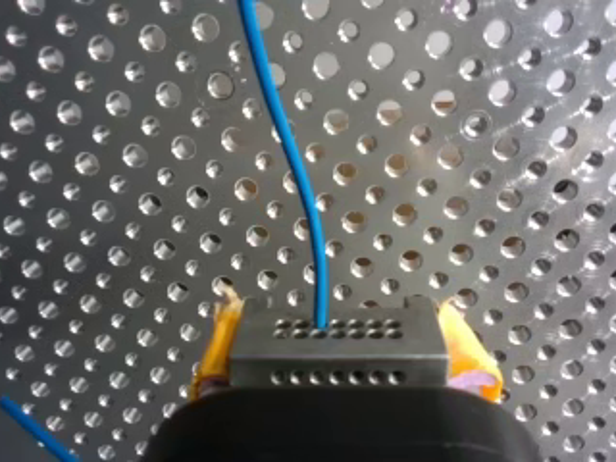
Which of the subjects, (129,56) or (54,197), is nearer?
(129,56)

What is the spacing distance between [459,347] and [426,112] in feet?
0.375

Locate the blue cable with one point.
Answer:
(289, 145)

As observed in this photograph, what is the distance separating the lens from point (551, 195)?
0.714 feet

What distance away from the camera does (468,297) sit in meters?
0.239

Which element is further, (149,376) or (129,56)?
(149,376)

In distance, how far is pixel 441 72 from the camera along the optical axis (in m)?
0.206

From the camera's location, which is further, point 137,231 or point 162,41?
point 137,231

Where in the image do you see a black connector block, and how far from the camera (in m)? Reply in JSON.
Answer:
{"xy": [337, 366], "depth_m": 0.103}

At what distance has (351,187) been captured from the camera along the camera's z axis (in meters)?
0.225

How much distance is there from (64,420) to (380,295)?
0.545 ft

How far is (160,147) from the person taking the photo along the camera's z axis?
22.7 cm

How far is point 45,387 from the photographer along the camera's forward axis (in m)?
0.279

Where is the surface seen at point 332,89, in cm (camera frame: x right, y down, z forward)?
(0.9, -5.2, 21.3)

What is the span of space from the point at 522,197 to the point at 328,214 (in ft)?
0.245

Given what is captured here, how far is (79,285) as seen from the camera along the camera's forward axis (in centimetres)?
25.4

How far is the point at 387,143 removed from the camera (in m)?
0.217

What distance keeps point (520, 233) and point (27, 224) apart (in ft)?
0.657

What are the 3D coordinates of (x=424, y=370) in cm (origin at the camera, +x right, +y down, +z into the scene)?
(2.1, 2.5, 10.3)
